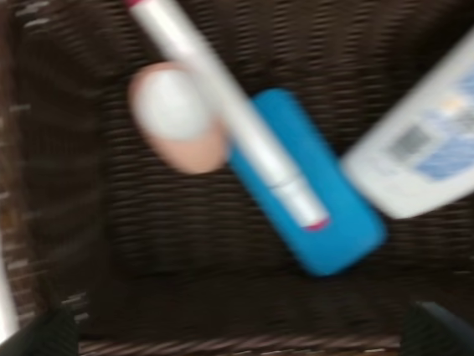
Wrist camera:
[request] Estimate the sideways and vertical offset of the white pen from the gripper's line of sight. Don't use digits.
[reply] left: four centimetres / up: six centimetres
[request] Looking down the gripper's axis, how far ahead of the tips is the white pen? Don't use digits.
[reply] seventeen centimetres
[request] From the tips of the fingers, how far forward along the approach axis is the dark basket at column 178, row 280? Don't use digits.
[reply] fifteen centimetres
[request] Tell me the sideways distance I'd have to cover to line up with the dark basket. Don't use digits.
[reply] left: three centimetres
